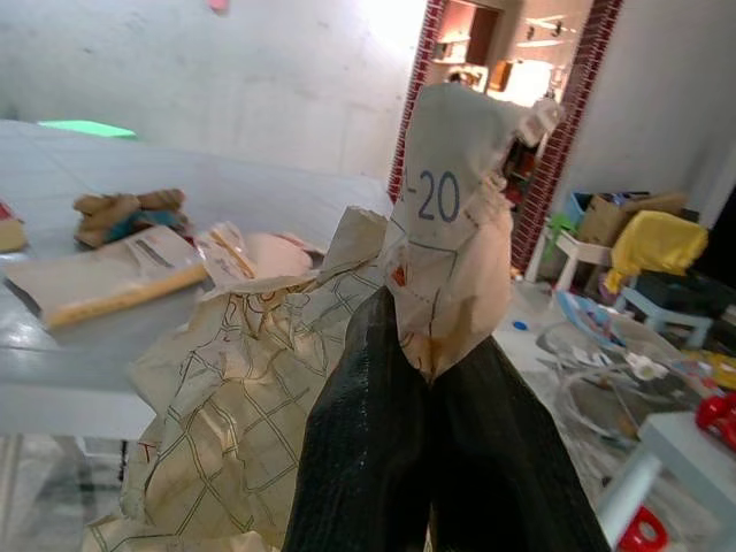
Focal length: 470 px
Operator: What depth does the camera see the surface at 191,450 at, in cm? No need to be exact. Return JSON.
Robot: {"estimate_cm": 11}
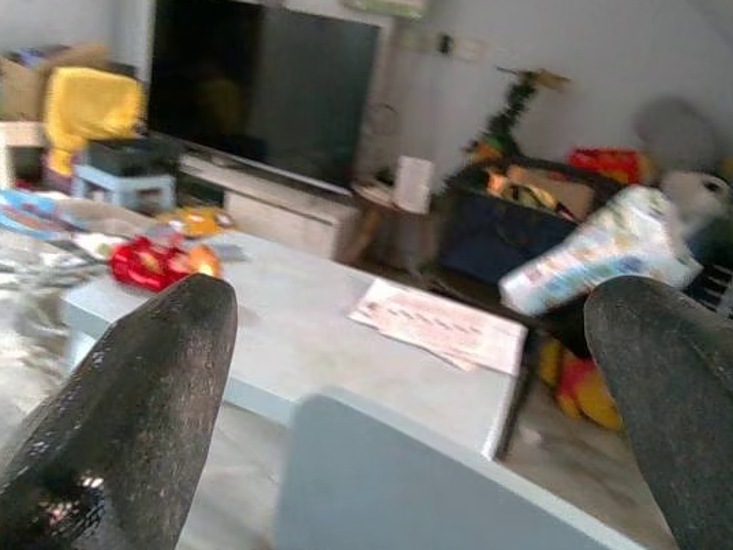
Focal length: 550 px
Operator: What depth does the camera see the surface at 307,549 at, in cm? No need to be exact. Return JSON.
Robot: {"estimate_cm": 53}
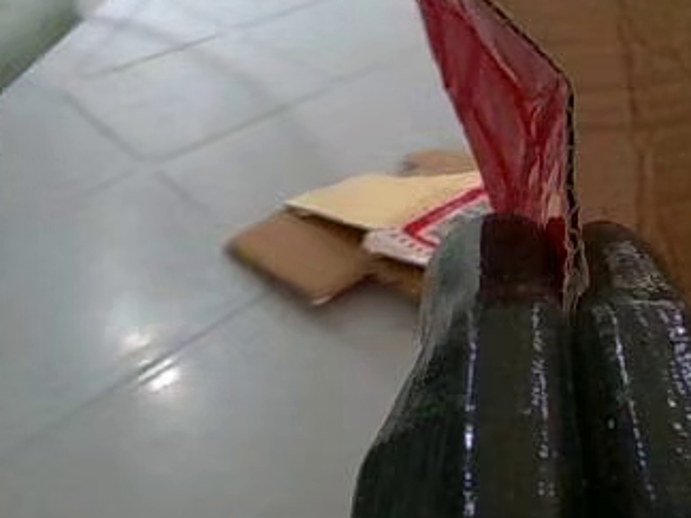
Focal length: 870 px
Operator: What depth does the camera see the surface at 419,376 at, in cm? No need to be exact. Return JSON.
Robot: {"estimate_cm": 7}
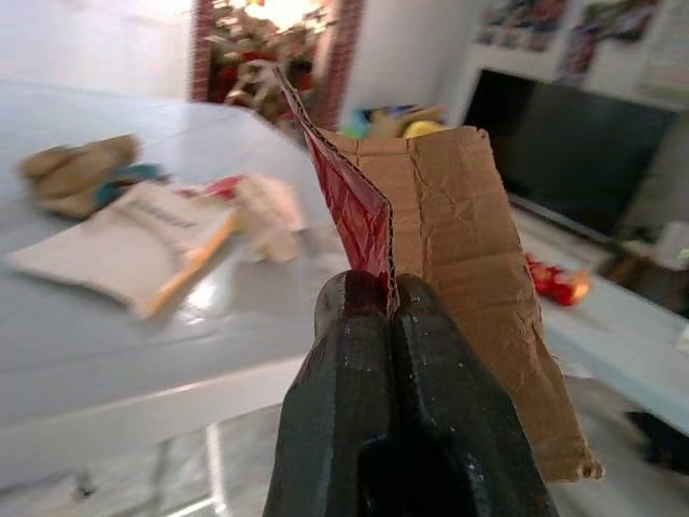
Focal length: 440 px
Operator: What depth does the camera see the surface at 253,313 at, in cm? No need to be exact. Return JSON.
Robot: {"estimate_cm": 31}
